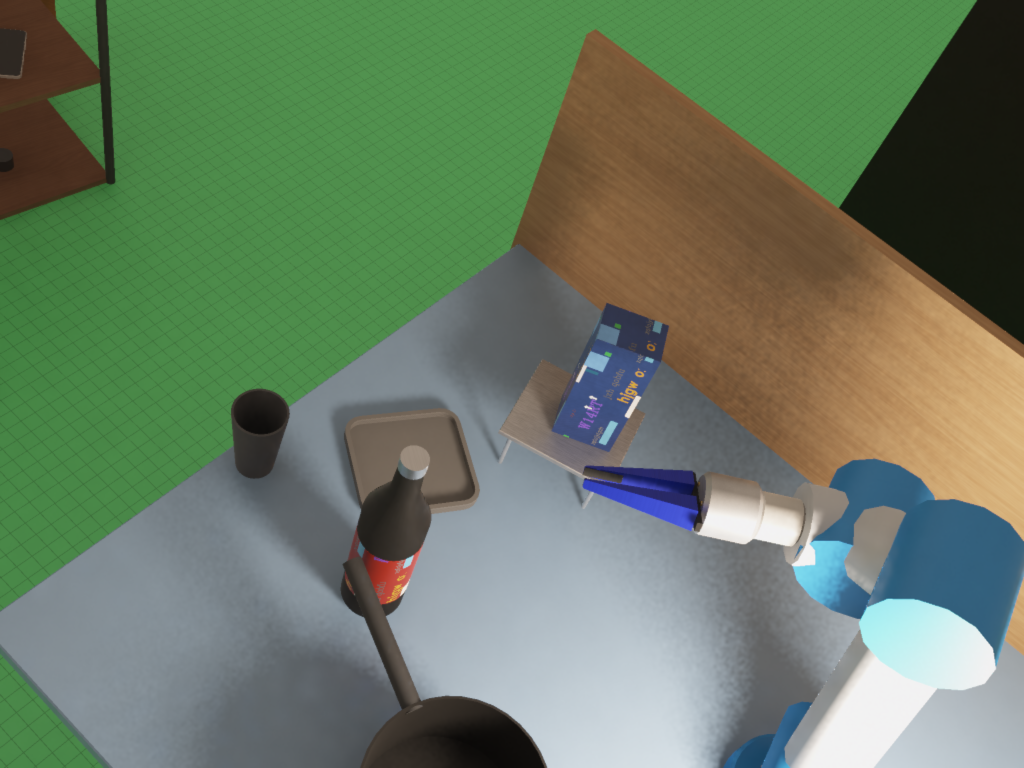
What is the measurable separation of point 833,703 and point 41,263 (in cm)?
199.5

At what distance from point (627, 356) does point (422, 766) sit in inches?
20.30

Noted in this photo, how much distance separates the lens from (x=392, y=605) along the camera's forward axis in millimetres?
1329

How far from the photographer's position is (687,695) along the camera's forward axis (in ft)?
4.534

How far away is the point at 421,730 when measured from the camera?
4.100 ft

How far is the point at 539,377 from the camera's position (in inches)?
59.46

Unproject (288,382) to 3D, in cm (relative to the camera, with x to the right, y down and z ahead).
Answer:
(-48.1, -0.3, 243.6)

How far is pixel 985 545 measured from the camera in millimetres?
932

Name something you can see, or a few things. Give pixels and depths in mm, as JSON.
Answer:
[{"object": "box", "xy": [610, 377], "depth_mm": 1354}, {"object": "cup", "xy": [258, 419], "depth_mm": 1394}]

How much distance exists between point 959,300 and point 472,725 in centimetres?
74.5

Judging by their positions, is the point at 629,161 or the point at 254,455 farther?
the point at 629,161

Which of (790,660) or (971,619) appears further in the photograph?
(790,660)

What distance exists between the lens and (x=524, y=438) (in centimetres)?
144.6

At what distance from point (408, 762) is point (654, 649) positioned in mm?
343

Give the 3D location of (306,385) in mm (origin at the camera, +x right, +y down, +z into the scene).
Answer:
(-444, 3, 2443)

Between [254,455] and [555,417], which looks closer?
[254,455]

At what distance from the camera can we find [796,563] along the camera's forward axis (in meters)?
1.110

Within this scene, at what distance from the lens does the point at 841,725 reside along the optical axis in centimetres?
109.3
